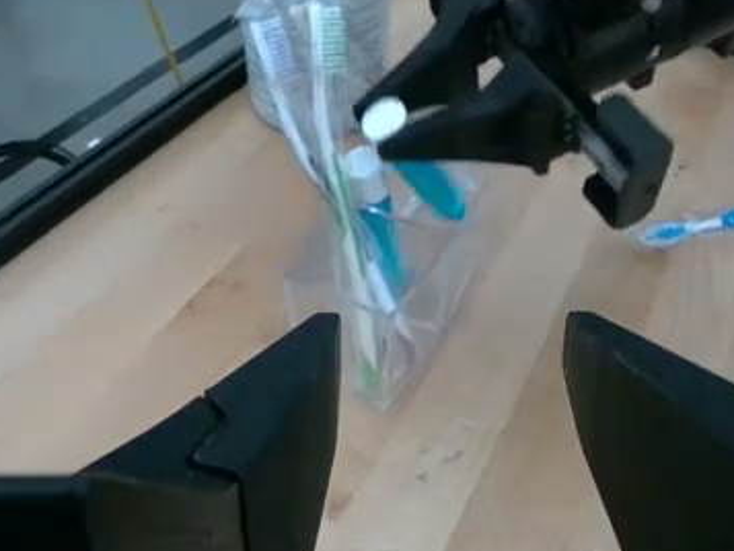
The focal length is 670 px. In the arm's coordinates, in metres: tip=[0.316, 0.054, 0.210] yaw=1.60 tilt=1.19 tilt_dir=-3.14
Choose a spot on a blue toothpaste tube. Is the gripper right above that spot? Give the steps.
Blue toothpaste tube: pixel (430, 179)
Spot straight below the gripper: below the image
Gap right in the image ≈ 0.020 m
Gap up in the image ≈ 0.213 m
Image right, in the arm's axes = (cos(yaw), sin(yaw)) = (cos(1.60), sin(1.60)) = (-0.029, 1.000)
Image up, in the arm's axes = (-sin(yaw), cos(yaw)) = (-1.000, -0.029)
Move = gap right · image right + gap up · image up = 0.020 · (-0.029, 1.000) + 0.213 · (-1.000, -0.029) = (-0.214, 0.014) m
Target = tip + move = (0.316, 0.054) + (-0.214, 0.014) = (0.102, 0.068) m
Distance to move = √((-0.214)² + 0.014²) = 0.214 m
Lined up (within 0.02 m)? 0.214 ≥ 0.02, so no
